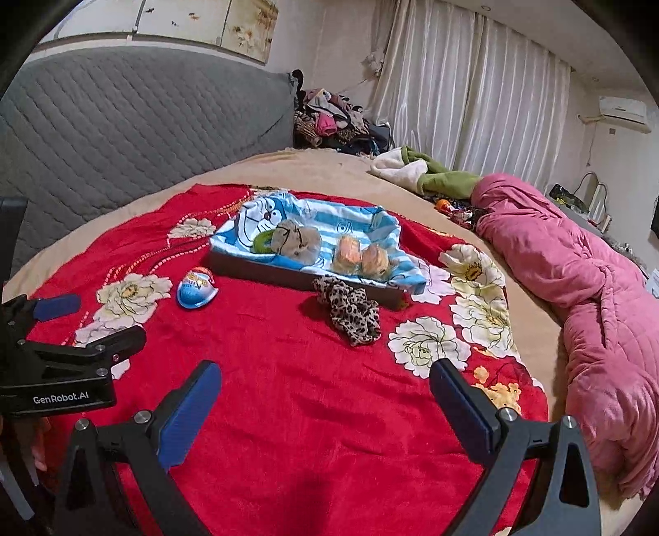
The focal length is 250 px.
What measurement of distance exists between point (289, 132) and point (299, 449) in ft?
6.124

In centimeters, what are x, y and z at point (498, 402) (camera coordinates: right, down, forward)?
(18.9, 12.7, 21.2)

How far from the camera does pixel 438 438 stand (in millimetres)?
201

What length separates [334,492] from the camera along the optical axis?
0.152 metres

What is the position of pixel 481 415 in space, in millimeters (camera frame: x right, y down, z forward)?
(52, 43, 66)

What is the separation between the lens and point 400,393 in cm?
24.2

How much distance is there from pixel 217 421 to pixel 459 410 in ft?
0.641

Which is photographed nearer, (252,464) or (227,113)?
(252,464)

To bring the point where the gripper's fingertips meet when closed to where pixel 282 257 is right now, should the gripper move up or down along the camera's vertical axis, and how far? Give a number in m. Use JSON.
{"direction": "up", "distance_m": 0.081}

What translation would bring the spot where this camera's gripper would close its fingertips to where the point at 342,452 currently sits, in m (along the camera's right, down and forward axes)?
(0.011, 0.103, 0.053)

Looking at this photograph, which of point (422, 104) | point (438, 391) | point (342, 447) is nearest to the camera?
point (438, 391)

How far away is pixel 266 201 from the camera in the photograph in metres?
0.519

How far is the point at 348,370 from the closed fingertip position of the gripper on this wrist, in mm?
138

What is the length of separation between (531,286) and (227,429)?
0.690 m

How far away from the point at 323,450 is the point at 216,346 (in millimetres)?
158

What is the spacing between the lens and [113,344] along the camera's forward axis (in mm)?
109

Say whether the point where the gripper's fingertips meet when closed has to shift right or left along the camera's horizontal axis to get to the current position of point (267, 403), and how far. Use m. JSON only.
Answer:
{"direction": "left", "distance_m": 0.057}

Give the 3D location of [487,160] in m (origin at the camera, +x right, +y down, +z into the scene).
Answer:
(1.720, -1.371, 2.052)

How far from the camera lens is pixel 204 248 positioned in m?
0.415

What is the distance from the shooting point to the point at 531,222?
547mm

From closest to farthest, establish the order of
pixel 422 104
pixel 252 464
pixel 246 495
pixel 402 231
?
pixel 246 495 → pixel 252 464 → pixel 402 231 → pixel 422 104

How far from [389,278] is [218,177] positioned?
740mm

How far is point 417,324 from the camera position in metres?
0.332

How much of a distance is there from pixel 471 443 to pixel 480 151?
2.915 metres

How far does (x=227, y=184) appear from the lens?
2.247 feet
